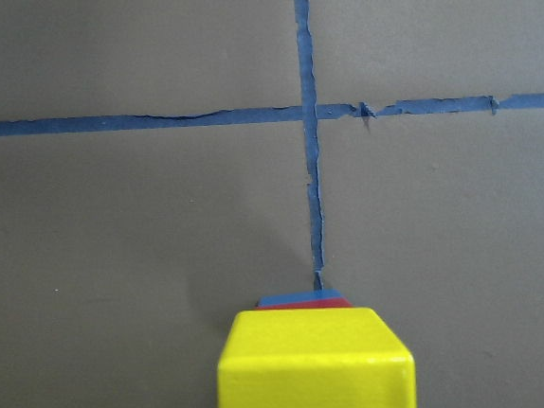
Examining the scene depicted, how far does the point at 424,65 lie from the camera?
0.979 ft

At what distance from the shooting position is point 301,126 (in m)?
0.294

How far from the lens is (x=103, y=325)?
284 millimetres

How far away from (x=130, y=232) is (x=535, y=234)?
0.886 ft

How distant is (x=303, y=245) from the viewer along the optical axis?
0.951ft

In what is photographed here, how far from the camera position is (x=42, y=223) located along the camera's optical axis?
28.6 cm

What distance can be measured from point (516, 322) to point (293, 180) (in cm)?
17.6

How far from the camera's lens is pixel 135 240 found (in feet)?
0.943

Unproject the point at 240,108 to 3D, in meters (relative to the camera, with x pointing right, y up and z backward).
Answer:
(-0.021, 0.064, -0.294)

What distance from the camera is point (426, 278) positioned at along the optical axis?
291 millimetres

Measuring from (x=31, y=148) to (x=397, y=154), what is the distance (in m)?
0.241

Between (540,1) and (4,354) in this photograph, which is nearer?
(4,354)

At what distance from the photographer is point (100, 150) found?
290 millimetres

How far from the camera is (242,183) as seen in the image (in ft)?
0.955

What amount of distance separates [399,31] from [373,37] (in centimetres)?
1.8

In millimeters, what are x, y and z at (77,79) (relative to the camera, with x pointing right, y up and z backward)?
(-128, 82, -292)

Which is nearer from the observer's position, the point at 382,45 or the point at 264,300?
the point at 264,300

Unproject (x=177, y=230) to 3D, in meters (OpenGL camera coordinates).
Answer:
(-0.061, -0.017, -0.289)

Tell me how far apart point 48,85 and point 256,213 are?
0.526 feet

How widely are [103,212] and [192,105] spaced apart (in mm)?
91
